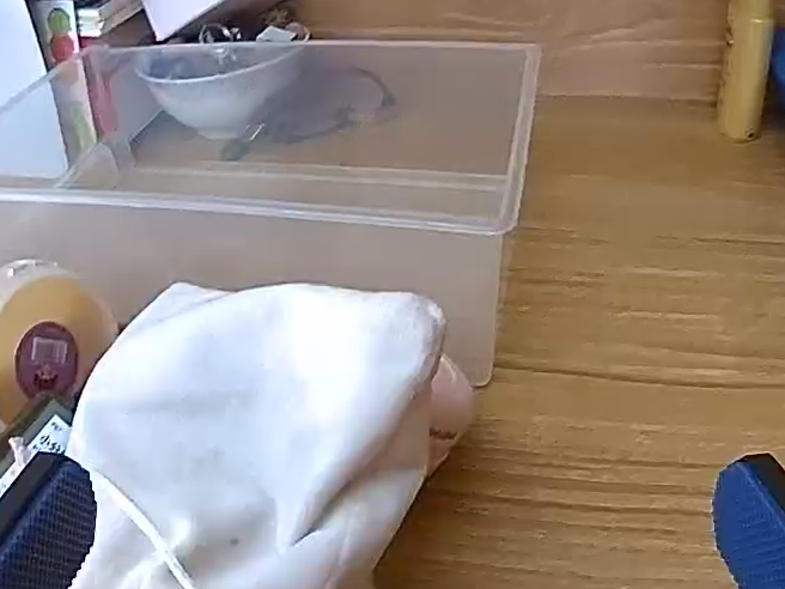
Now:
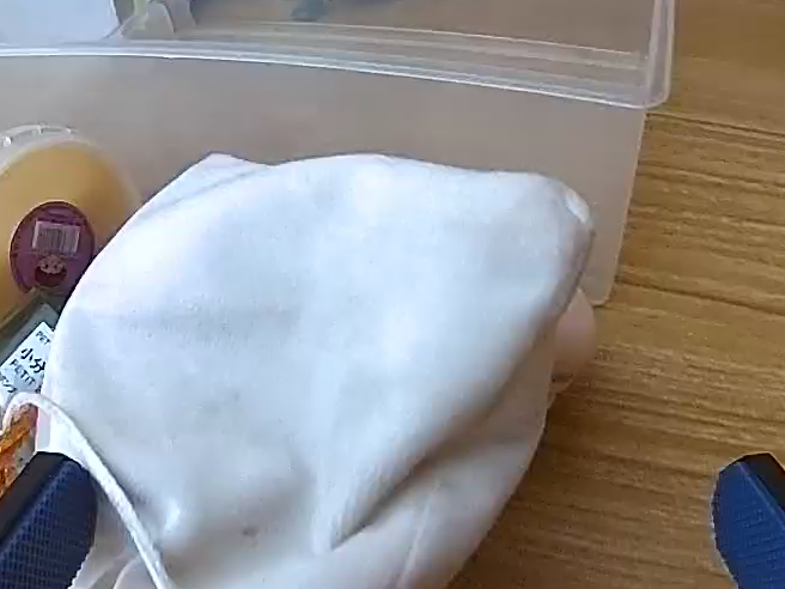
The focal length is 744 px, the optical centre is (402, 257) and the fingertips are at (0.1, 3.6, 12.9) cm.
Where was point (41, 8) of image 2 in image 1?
[7, 151]
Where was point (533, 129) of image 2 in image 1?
[414, 255]
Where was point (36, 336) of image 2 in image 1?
[51, 426]
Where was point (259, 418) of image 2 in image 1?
[234, 465]
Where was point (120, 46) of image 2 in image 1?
[93, 196]
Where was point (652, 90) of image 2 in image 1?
[505, 219]
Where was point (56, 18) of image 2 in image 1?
[19, 159]
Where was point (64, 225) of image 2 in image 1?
[54, 341]
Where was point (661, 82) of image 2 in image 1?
[512, 212]
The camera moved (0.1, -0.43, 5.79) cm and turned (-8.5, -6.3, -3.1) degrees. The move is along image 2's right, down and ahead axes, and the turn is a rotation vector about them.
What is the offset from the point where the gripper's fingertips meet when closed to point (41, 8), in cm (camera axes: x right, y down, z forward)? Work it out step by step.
Match in image 1: (7, 151)
Lens distortion: noticeable, but triangulation still works here
Corrected for the turn = (7, 151) rotated by (8.5, 6.3, 3.1) degrees = (104, 24)
Shift in x = 104 − 41 = 63 px
Pixels from centre = 104 − 402 = -298 px
Depth = (focal length × move right − pixels from centre × move ahead) ÷ shift = (744 × 0.1 − (-298) × 5.79) ÷ 63 = (74.4 − (-1725.42)) ÷ 63 = 1799.82 ÷ 63 = 28.6 cm
Right of the camera ≈ -15.9 cm
Down from the camera ≈ -10.9 cm
Offset = (right, down, depth) − fingertips = (-15.9, -10.9, 28.6) − (0.1, 3.6, 12.9) = (-16.0, -14.5, 15.7) cm
Between the fingers? no
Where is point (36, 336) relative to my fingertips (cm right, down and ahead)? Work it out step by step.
Match in image 1: (51, 426)
Lens distortion: too large to triangulate
Estimated depth ≈ 15.1 cm
Right of the camera ≈ -8.2 cm
Down from the camera ≈ 1.8 cm
Offset = (right, down, depth) − fingertips = (-8.2, 1.8, 15.1) − (0.1, 3.6, 12.9) = (-8.3, -1.8, 2.2) cm
Between the fingers? no
